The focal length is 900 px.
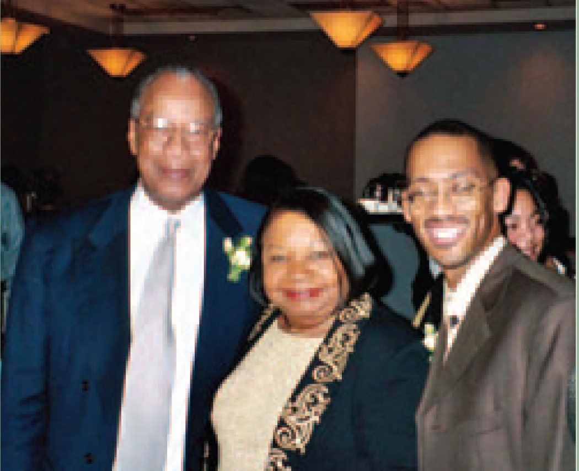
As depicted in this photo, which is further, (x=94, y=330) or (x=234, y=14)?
(x=234, y=14)

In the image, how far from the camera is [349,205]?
5.66 ft

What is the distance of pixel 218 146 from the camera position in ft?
6.43

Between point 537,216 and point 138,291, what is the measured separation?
1.25m

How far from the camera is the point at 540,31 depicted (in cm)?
1029

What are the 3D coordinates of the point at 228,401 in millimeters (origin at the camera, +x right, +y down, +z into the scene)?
(-115, 312, 1695)

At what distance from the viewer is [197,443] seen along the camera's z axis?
189 centimetres

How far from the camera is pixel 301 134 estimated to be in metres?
11.3

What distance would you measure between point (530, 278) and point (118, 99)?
35.8 ft

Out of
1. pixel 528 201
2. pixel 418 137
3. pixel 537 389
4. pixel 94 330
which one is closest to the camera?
pixel 537 389

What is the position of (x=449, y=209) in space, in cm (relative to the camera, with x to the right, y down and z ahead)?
(27, -4, 150)

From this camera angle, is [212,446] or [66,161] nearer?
[212,446]

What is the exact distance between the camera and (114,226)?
6.35ft

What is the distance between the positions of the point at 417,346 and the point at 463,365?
0.52 feet

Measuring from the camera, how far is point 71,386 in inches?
72.6

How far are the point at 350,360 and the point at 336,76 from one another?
978 centimetres

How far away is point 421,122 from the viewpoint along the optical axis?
424 inches

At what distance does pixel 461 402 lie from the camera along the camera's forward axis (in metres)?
1.36

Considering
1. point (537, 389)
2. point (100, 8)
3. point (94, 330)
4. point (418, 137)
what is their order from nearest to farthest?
point (537, 389) → point (418, 137) → point (94, 330) → point (100, 8)

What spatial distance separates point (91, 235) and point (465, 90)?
9209 mm

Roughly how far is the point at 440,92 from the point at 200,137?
9.16 m

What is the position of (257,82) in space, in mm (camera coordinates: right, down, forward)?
(-409, -1942, 11422)

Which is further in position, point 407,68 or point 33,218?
point 407,68
